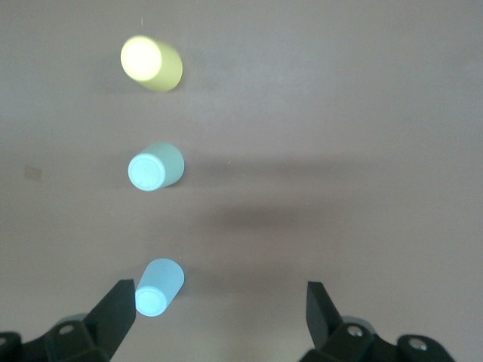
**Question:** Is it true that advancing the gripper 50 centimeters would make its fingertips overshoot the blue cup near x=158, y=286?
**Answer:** Yes.

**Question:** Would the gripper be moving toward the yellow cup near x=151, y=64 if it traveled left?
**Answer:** Yes.

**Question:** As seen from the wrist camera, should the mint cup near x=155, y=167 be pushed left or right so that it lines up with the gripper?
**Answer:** right

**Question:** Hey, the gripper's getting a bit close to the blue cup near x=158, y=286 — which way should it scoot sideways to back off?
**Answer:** right

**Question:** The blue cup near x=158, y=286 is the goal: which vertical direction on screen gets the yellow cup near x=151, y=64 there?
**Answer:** down

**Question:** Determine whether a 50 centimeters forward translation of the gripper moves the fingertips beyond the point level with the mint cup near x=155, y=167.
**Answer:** Yes.

